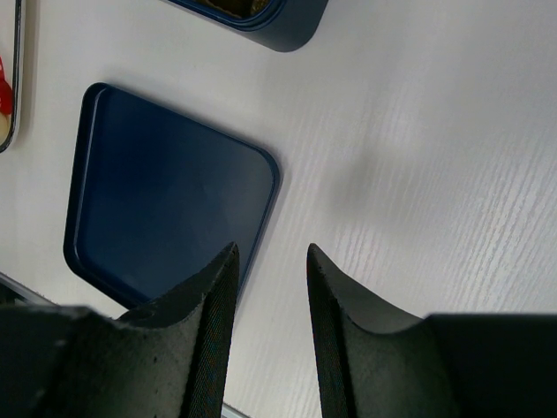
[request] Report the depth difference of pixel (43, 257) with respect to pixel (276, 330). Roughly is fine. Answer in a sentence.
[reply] The gap is 96 mm.
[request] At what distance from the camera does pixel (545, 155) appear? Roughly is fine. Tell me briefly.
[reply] Roughly 181 mm from the viewpoint.
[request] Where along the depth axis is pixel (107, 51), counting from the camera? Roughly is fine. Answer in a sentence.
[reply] I'd estimate 279 mm.
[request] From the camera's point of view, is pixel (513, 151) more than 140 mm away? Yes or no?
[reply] Yes.
